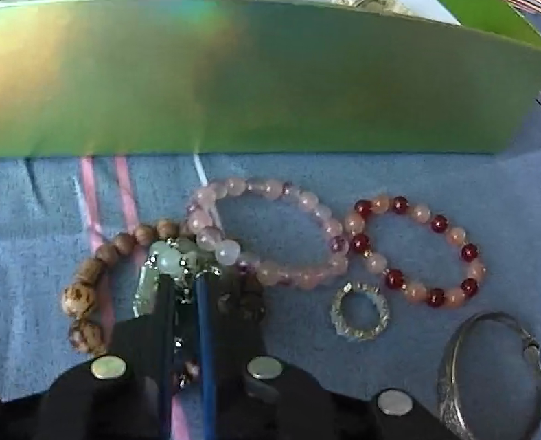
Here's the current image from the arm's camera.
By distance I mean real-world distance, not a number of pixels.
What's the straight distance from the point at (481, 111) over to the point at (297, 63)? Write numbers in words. one hundred six millimetres
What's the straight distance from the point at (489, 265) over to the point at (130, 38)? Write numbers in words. one hundred seventy-five millimetres
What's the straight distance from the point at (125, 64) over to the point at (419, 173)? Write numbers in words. one hundred forty-three millimetres
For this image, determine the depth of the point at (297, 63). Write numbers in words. one hundred forty-three millimetres
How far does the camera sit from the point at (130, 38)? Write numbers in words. one hundred nineteen millimetres
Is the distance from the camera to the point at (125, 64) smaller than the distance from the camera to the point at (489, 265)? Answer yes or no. yes
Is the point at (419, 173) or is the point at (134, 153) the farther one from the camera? the point at (419, 173)
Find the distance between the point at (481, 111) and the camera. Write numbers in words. one hundred eighty-seven millimetres
